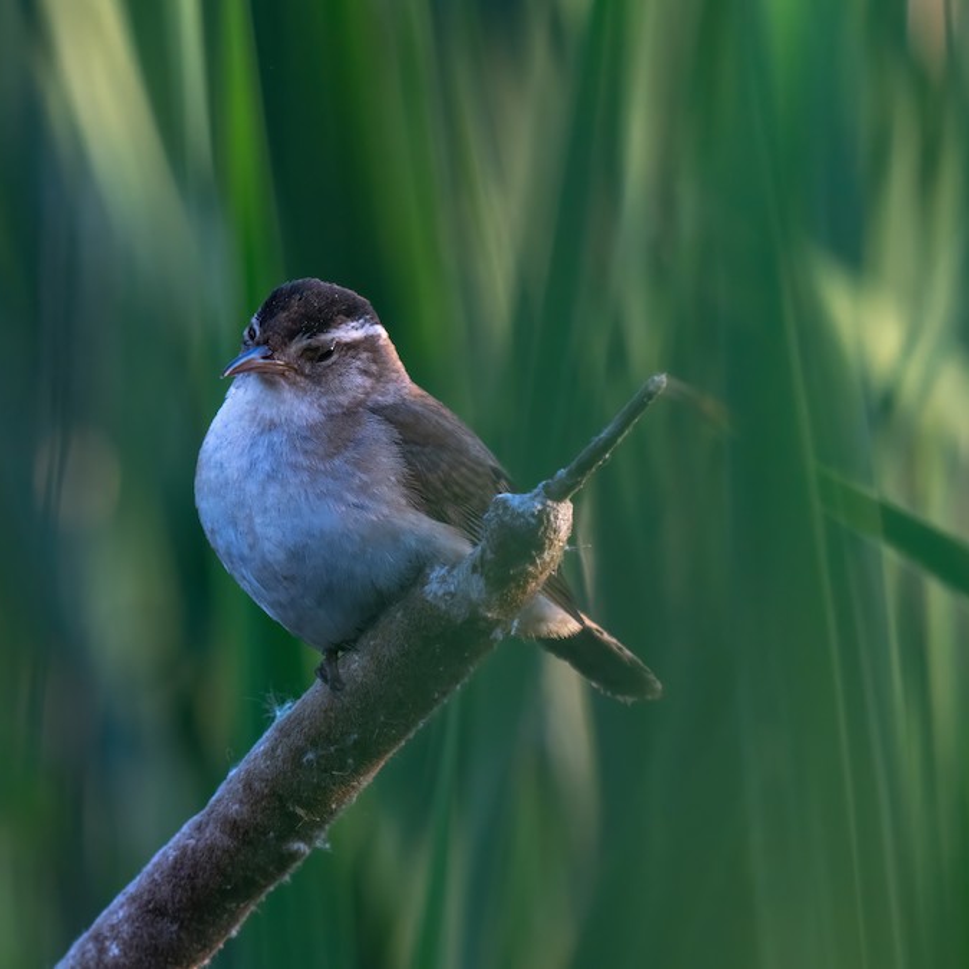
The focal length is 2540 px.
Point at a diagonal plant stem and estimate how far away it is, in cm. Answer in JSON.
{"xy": [342, 734], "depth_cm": 41.4}
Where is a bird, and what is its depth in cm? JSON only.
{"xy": [356, 487], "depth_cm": 51.2}
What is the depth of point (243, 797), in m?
0.422
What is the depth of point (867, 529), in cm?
45.2
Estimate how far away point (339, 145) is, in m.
0.474
